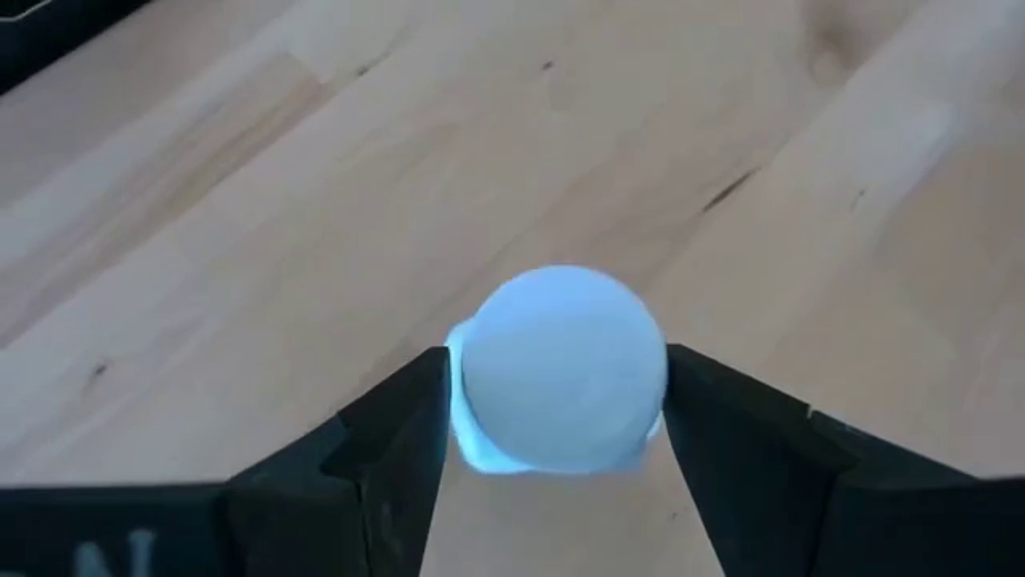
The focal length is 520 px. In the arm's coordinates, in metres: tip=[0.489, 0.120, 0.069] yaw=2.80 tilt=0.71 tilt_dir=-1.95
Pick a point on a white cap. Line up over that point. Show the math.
White cap: at (561, 369)
Where the gripper would land: (558, 375)
Error right in the image ≈ -0.001 m
Error up in the image ≈ -0.003 m
Image right, in the arm's axes = (cos(yaw), sin(yaw)) = (cos(2.80), sin(2.80)) = (-0.942, 0.335)
Image up, in the arm's axes = (-sin(yaw), cos(yaw)) = (-0.335, -0.942)
Move = error right × image right + error up × image up = -0.001 × (-0.942, 0.335) + (-0.003) × (-0.335, -0.942) = (0.002, 0.002) m
Goal = tip + move = (0.489, 0.120) + (0.002, 0.002) = (0.491, 0.122) m
Length of the move = √(0.002² + 0.002²) = 0.003 m
Lined up before moving (within 0.02 m)? 0.003 < 0.02, so yes
